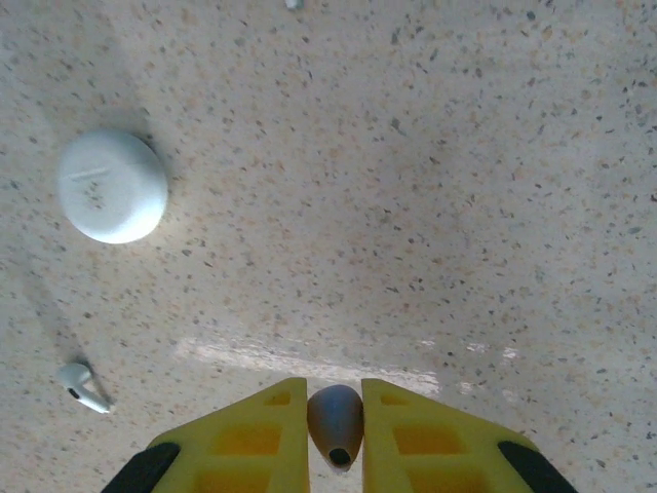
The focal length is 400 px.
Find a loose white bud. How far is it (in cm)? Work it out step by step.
Pixel: (75, 375)
Endpoints: (68, 363), (95, 411)
Size in pixels = sqrt((95 - 68)^2 + (411 - 363)^2) = 55 px
Actual size: about 2.9 cm
Depth = focal length * actual size / size in pixels = 400 * 2.9 / 55 = 21.1 cm
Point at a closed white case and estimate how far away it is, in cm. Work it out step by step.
Pixel: (111, 185)
Endpoints: (112, 129), (112, 243)
Size in pixels = 243 - 129 = 114 px
Actual size: about 4.9 cm
Depth = focal length * actual size / size in pixels = 400 * 4.9 / 114 = 17.2 cm
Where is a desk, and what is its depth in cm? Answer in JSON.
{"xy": [462, 206], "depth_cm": 16.0}
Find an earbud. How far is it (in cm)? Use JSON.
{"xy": [336, 421], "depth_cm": 8.3}
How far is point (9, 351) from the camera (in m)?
0.225
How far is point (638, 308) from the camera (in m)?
0.156
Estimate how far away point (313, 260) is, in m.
0.178
